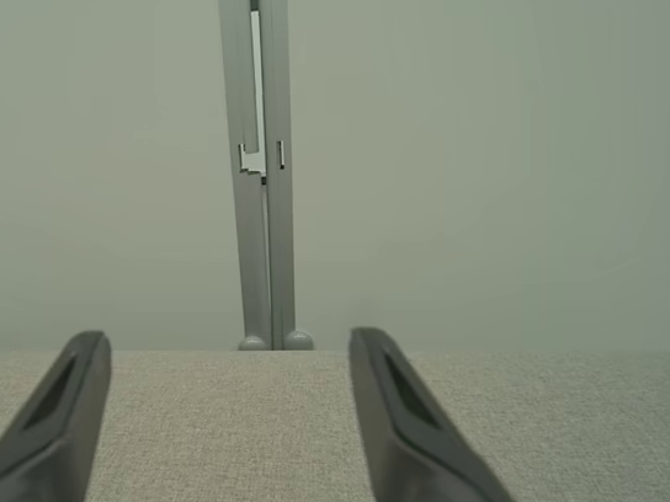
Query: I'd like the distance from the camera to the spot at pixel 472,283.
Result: 75.2 cm.
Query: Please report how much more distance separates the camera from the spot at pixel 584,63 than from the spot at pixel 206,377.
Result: 21.5 cm.
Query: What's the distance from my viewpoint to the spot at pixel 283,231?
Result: 74.0 cm.
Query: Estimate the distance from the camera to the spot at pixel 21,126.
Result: 67.4 cm.
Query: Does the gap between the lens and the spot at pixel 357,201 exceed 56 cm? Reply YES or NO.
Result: YES.
